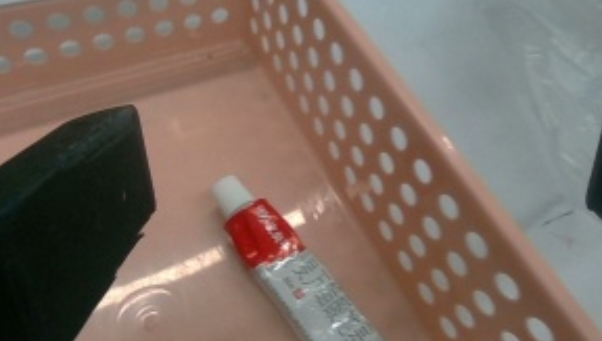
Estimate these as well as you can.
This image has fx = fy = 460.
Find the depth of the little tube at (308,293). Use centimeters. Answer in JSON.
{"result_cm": 18.1}

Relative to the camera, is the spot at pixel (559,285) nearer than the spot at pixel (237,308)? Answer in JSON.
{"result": true}

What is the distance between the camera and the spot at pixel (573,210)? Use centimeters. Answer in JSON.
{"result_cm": 22.7}

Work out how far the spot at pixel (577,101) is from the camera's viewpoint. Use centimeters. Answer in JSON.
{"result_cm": 26.6}

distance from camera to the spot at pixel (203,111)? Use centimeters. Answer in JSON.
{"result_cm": 24.0}

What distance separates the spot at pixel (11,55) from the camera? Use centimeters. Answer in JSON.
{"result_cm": 21.7}

